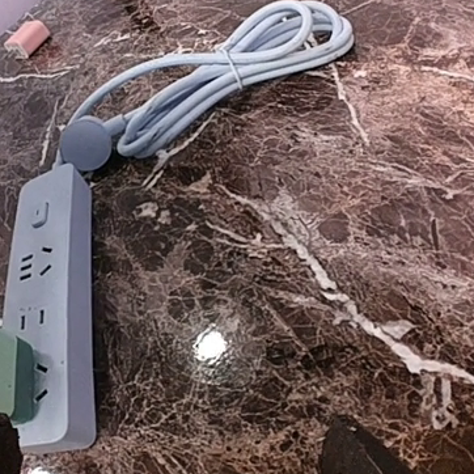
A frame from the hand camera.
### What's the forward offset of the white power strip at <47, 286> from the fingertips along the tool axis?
around 12.6 cm

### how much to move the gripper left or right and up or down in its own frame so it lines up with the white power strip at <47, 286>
left 6.5 cm, down 4.4 cm

